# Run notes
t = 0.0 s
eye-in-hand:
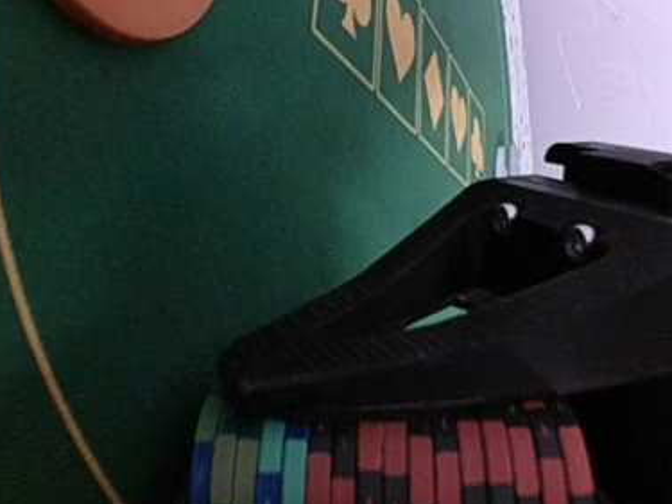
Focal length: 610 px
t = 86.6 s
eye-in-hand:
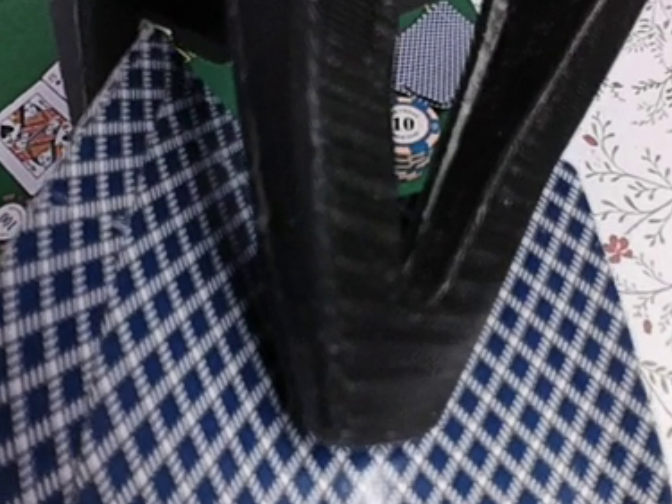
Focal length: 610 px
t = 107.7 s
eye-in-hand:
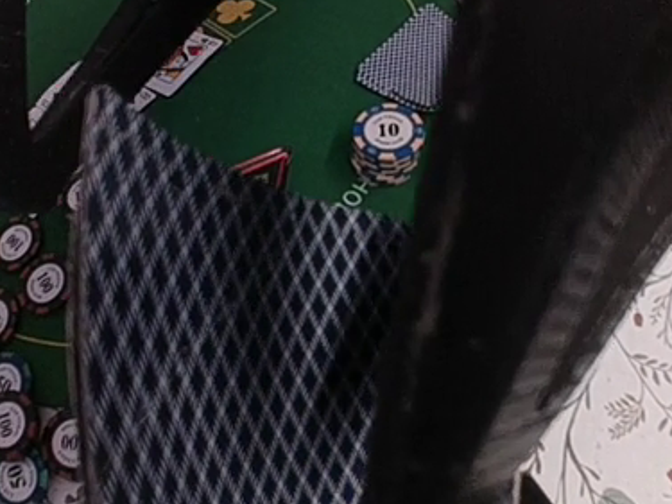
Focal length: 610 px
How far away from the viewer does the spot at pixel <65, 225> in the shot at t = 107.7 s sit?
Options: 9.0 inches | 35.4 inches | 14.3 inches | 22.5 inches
14.3 inches
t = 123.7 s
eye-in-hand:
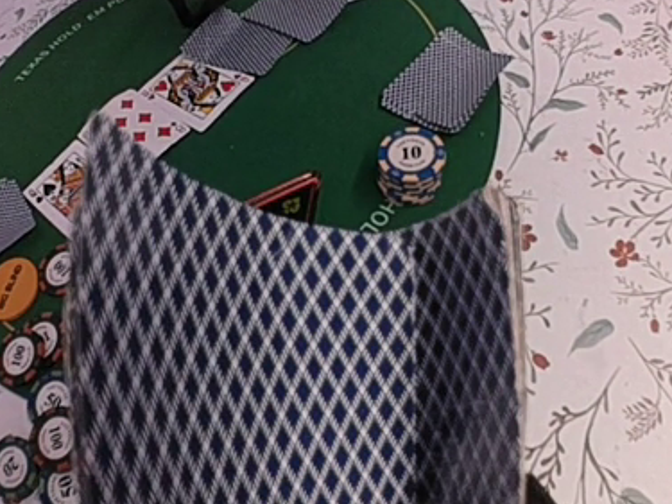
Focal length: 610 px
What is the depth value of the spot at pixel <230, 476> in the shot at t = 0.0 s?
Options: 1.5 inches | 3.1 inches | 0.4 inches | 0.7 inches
3.1 inches
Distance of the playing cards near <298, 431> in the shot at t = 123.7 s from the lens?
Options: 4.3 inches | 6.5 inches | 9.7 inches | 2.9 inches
2.9 inches
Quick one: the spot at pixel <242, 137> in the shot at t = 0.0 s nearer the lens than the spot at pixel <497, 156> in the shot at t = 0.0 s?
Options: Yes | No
Yes
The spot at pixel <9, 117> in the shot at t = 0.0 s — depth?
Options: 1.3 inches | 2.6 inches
2.6 inches
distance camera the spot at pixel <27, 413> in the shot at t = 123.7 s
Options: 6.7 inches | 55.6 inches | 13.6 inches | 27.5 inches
13.6 inches
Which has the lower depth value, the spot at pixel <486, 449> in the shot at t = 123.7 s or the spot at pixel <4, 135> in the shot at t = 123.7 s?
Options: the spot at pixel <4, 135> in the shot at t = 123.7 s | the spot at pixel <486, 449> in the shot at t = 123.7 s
the spot at pixel <486, 449> in the shot at t = 123.7 s
